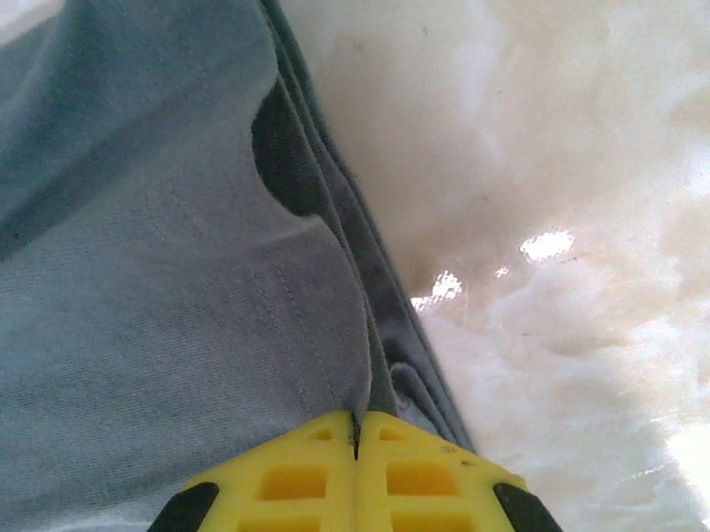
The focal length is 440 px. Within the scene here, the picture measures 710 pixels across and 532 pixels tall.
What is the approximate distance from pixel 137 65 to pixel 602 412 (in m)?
0.157

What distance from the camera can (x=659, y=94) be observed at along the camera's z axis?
0.314 ft

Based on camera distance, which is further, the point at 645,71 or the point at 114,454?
the point at 114,454

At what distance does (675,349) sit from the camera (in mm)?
122

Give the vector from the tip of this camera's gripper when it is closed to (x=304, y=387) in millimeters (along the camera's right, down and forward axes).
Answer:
(-13, -6, 18)

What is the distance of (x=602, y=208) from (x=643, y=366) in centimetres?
5.1

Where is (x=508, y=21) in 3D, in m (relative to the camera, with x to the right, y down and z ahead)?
(0.033, -0.053, 0.092)

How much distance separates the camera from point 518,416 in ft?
0.443

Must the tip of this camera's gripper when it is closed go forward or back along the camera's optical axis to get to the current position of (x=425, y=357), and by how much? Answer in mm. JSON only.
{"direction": "forward", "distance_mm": 32}

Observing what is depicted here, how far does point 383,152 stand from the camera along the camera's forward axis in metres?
0.105

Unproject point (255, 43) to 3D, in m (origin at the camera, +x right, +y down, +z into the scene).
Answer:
(-0.021, -0.048, 0.092)

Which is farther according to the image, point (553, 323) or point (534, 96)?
point (553, 323)

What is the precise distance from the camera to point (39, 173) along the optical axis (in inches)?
4.07

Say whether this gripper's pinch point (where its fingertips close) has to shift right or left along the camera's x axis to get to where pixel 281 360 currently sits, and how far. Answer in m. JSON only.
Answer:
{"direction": "left", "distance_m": 0.019}

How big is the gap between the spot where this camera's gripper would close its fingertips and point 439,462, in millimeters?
27

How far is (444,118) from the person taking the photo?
101 millimetres

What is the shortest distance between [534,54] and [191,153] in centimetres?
7.9

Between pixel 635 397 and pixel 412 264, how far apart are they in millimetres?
80

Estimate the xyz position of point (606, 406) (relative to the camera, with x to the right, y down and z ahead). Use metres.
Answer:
(0.076, 0.041, 0.131)

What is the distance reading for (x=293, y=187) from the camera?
0.103 metres

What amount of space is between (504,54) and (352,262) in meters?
0.059

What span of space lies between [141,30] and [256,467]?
0.091 metres

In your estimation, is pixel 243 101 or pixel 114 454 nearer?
pixel 243 101

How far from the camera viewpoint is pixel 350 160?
0.106m

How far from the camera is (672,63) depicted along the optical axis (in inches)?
3.67
